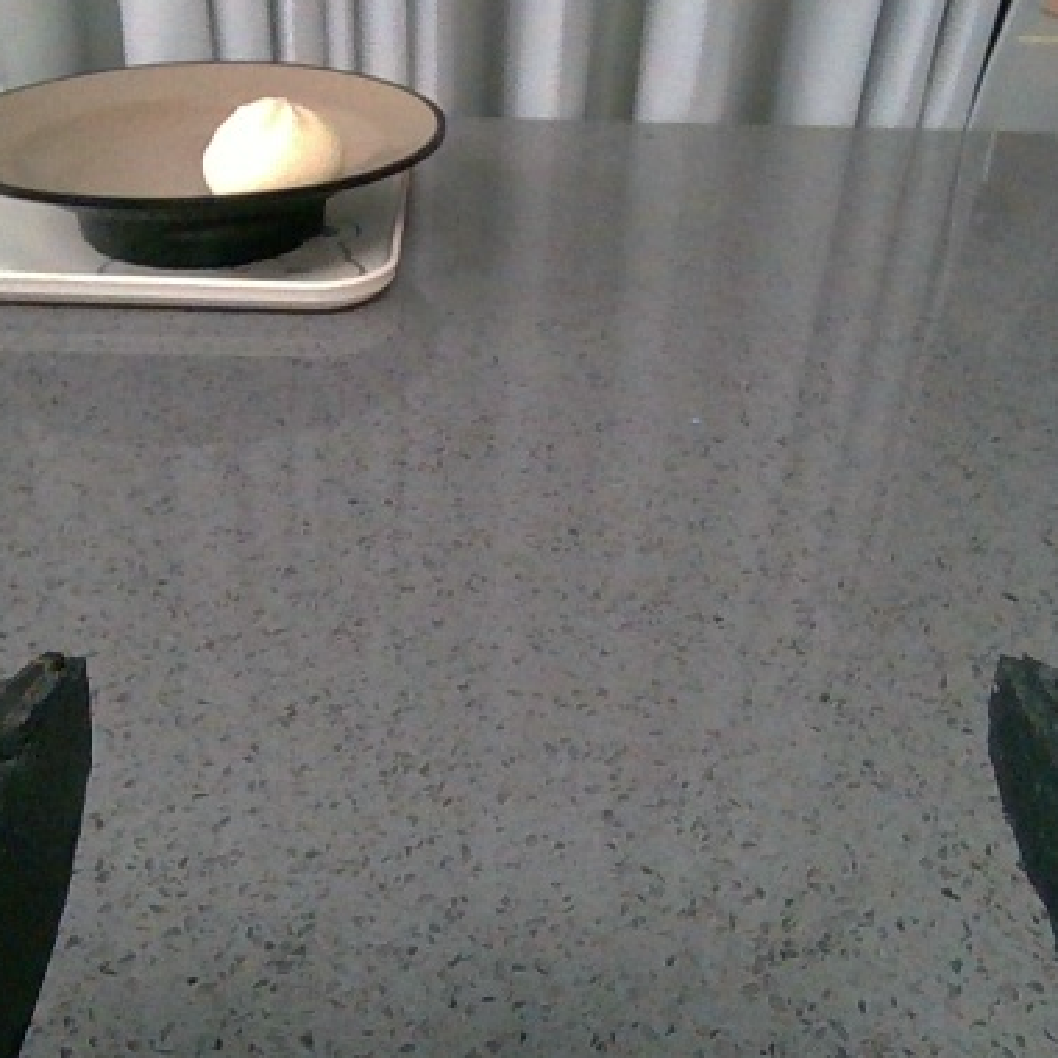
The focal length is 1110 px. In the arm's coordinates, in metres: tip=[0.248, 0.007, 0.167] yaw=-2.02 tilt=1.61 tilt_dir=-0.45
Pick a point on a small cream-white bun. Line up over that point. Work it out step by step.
Small cream-white bun: pixel (274, 143)
Where the gripper would land: below the picture
Offset right in the picture ~ -0.071 m
Offset up in the picture ~ 0.370 m
Picture right, in the arm's axes = (cos(yaw), sin(yaw)) = (cos(-2.02), sin(-2.02)) = (-0.434, -0.901)
Picture up, in the arm's axes = (-sin(yaw), cos(yaw)) = (0.901, -0.434)
Move = offset right * picture right + offset up * picture up = -0.071 * (-0.434, -0.901) + 0.370 * (0.901, -0.434) = (0.364, -0.097) m
Goal = tip + move = (0.248, 0.007) + (0.364, -0.097) = (0.612, -0.090) m
Length of the move = sqrt(0.364**2 + (-0.097)**2) = 0.377 m
Lined up already (within 0.02 m)? 0.377 >= 0.02, so no
